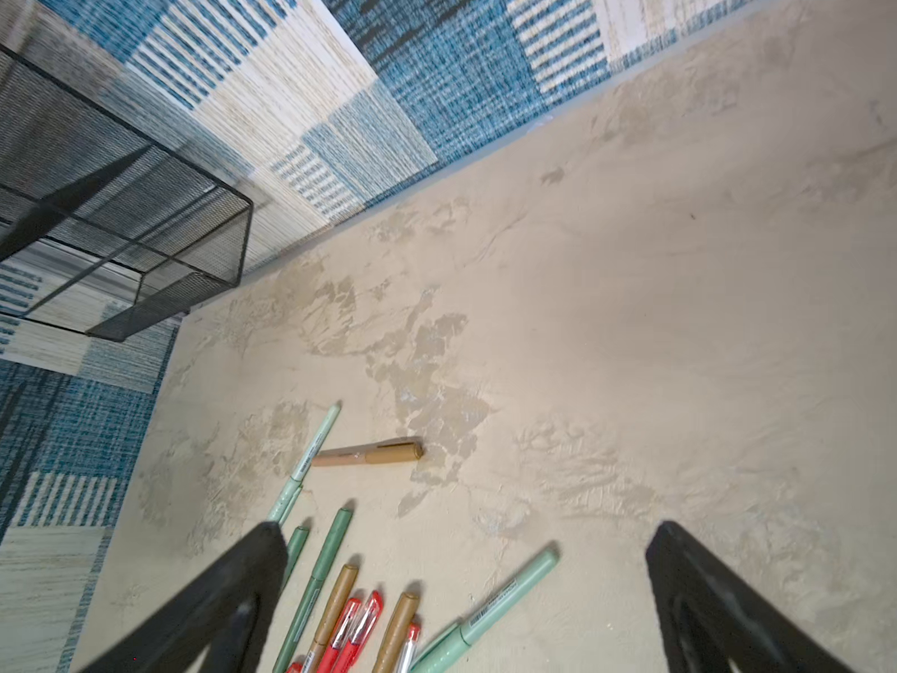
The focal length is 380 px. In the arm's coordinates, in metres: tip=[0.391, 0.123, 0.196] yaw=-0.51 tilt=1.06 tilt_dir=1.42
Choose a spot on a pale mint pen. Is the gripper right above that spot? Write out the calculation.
Pale mint pen: pixel (285, 503)
Where the gripper would land: (620, 545)
Offset right in the image ~ -0.320 m
Offset up in the image ~ 0.038 m
Image right, in the arm's axes = (cos(yaw), sin(yaw)) = (cos(-0.51), sin(-0.51)) = (0.873, -0.488)
Image up, in the arm's axes = (-sin(yaw), cos(yaw)) = (0.488, 0.873)
Move = offset right * image right + offset up * image up = -0.320 * (0.873, -0.488) + 0.038 * (0.488, 0.873) = (-0.261, 0.189) m
Target = tip + move = (0.391, 0.123) + (-0.261, 0.189) = (0.130, 0.312) m
Length of the move = sqrt((-0.261)**2 + 0.189**2) = 0.322 m
Lined up (within 0.02 m)? 0.322 >= 0.02, so no
